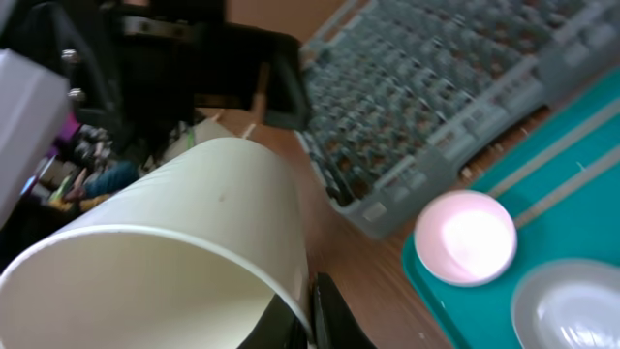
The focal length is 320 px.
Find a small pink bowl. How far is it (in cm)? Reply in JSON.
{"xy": [466, 232], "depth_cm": 42.0}
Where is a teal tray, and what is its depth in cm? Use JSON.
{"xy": [573, 232], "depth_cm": 36.3}
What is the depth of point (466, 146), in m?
0.44
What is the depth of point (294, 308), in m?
0.07
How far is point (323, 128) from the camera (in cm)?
71.9
